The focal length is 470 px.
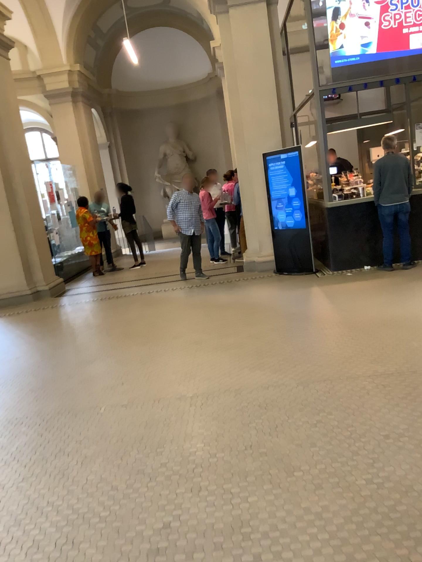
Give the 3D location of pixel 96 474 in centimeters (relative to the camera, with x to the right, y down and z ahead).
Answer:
(-63, 106, 257)

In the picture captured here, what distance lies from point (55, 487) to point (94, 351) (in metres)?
2.23

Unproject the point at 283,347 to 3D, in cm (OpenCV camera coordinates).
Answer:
(62, 58, 407)

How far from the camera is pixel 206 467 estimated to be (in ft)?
8.16

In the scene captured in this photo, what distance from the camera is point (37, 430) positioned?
3182mm

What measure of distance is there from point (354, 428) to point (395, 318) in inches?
76.5

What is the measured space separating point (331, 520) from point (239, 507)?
413mm

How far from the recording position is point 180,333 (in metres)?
4.84

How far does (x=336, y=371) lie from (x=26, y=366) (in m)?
2.87

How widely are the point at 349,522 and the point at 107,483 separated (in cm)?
123

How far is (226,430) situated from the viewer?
9.28 ft

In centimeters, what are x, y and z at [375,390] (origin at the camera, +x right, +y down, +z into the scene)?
(105, 72, 304)

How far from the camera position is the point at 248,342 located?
4305mm

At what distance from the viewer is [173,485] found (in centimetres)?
238

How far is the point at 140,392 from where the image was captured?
3.55m

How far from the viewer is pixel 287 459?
96.7 inches

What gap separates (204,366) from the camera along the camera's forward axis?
388cm
